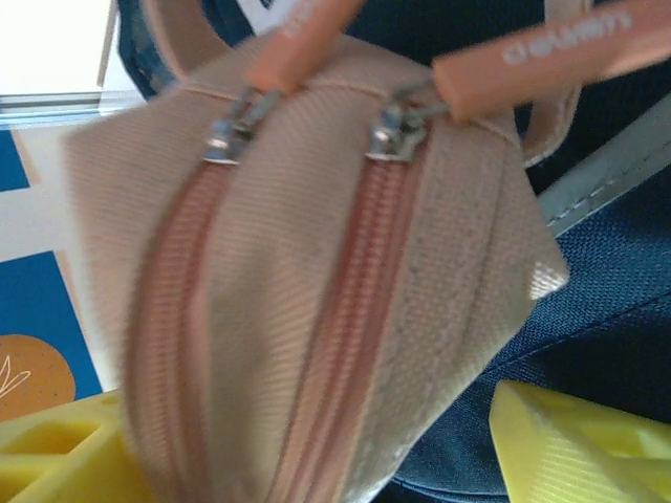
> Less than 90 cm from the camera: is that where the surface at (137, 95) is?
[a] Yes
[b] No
a
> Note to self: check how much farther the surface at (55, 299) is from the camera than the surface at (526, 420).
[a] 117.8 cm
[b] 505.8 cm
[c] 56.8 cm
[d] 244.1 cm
c
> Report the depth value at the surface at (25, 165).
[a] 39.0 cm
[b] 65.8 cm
b
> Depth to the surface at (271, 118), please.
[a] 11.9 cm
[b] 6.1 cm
b
